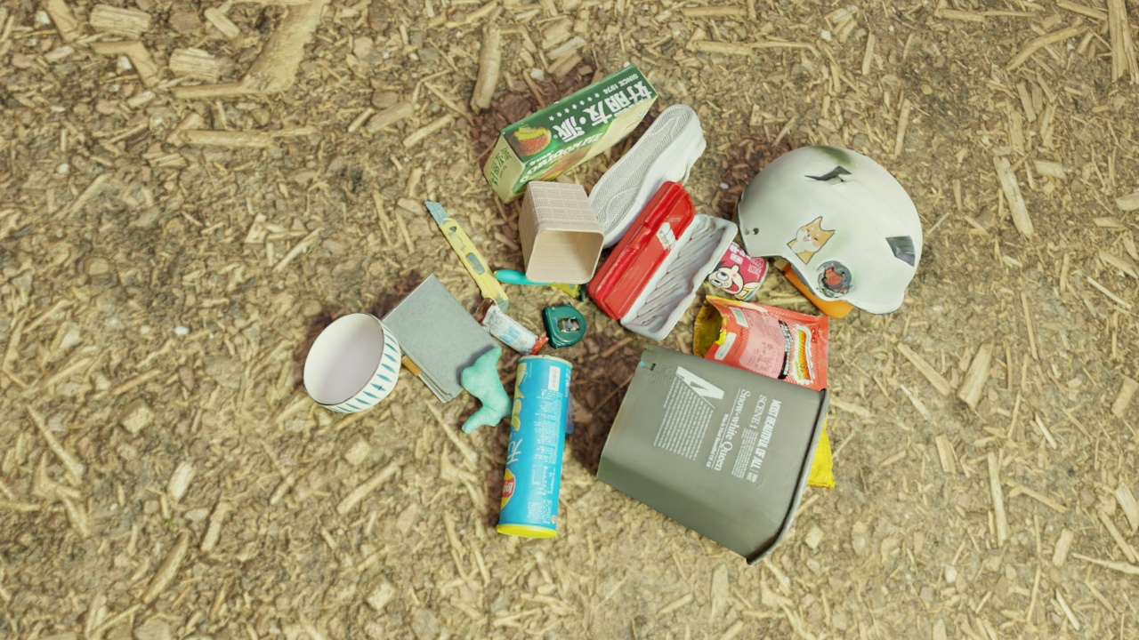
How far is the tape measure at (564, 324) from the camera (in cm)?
107.2
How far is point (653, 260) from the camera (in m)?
1.03
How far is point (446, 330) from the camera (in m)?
0.99
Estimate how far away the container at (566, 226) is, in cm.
106.2
